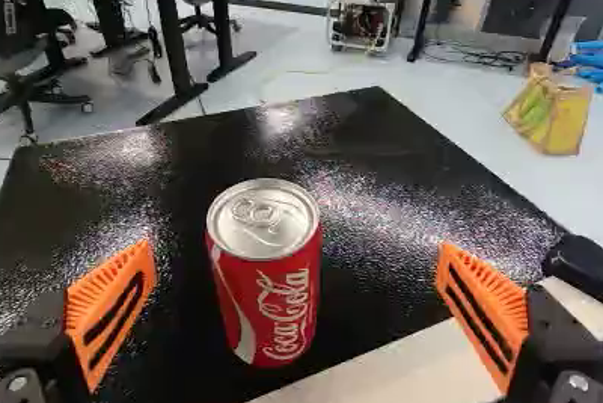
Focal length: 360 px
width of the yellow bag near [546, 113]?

38.6 cm

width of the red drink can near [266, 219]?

5.1 cm

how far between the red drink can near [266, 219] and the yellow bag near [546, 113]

214.2 cm

